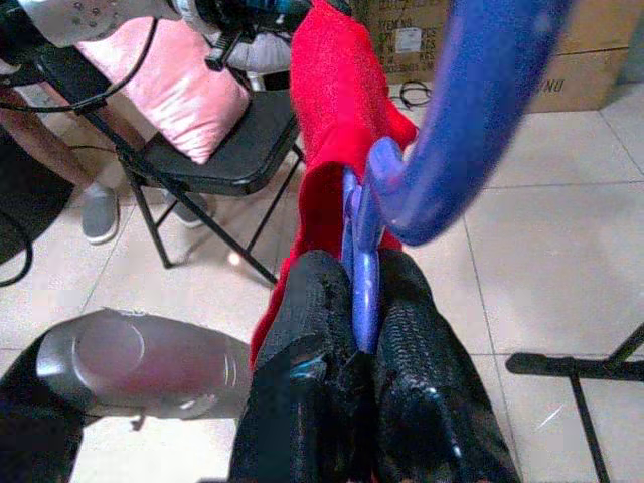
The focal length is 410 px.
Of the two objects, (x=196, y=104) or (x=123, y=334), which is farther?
(x=196, y=104)

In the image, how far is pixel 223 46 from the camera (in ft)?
1.01

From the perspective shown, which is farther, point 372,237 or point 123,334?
point 123,334

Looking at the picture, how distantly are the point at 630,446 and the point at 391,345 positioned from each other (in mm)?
979

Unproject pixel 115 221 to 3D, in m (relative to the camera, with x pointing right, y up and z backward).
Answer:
(-0.763, 0.047, -1.499)

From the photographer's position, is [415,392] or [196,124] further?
[196,124]

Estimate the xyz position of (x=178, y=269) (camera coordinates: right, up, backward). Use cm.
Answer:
(-45.0, -10.9, -128.0)

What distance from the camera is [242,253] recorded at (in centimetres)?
106.7

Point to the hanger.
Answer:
(374, 215)

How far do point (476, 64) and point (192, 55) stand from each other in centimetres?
97.7

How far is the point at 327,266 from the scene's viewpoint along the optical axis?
7.9cm

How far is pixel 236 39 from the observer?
31.2 cm

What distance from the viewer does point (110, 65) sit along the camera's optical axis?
2.824 ft

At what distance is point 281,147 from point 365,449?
0.91 metres

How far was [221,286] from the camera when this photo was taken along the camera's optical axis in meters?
1.19

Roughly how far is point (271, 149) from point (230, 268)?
18.22 inches

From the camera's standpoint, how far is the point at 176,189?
930mm

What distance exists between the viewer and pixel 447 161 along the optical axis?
0.06 metres
